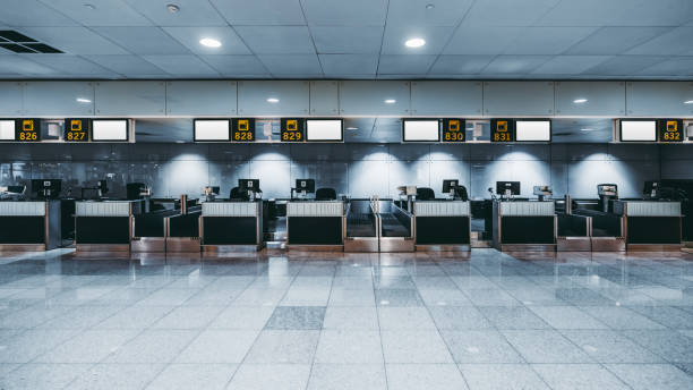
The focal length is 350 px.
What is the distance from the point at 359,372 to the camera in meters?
2.56

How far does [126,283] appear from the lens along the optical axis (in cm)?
500

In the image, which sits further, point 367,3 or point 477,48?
point 477,48

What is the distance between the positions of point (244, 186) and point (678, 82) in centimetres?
1004

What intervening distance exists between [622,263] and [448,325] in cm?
486

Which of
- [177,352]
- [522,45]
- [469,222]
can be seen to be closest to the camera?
[177,352]

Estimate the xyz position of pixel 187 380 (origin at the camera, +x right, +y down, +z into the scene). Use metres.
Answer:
(-1.12, 1.30, 2.45)

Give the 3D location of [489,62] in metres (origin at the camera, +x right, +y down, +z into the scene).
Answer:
(2.56, -2.36, 6.25)

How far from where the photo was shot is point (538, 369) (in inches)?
102

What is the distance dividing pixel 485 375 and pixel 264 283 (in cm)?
330

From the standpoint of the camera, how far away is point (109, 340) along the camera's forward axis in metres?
3.10

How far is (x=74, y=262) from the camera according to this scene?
6453 mm

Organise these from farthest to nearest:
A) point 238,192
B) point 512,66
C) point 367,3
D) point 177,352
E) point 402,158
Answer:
1. point 402,158
2. point 238,192
3. point 512,66
4. point 367,3
5. point 177,352

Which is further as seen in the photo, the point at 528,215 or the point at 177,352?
the point at 528,215

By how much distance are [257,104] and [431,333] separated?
5.79 metres

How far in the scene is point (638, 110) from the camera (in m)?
7.34

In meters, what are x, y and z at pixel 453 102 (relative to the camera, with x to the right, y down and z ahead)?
(2.25, -1.94, 7.34)

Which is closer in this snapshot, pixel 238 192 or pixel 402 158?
pixel 238 192

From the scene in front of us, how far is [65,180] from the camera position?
1237 cm

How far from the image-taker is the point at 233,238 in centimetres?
762

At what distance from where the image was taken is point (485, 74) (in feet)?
22.7

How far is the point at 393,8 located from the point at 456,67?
2662 millimetres

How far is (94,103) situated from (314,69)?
4699 millimetres
